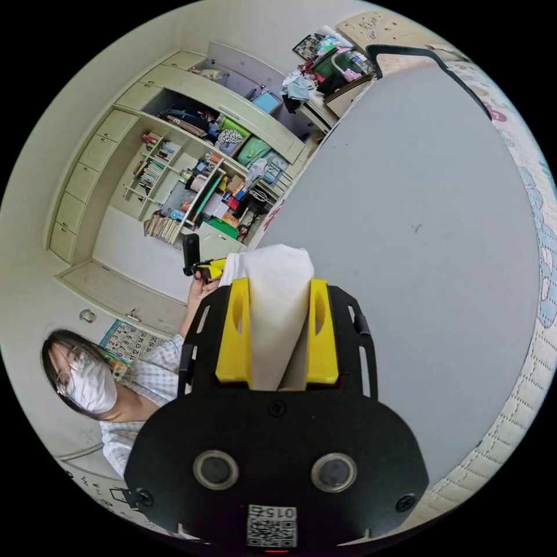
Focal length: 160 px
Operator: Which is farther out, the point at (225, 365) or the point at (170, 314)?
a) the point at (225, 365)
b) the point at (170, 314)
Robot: b)
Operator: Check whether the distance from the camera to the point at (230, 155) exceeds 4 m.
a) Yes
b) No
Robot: b)
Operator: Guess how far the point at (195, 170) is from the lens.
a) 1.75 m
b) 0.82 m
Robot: a)
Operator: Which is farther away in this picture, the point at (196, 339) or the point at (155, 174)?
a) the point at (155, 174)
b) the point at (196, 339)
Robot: a)
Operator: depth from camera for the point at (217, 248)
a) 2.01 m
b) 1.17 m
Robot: a)
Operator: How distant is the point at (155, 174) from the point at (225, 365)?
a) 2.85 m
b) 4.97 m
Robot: a)
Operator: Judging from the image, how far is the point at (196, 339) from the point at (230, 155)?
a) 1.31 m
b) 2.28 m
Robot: b)
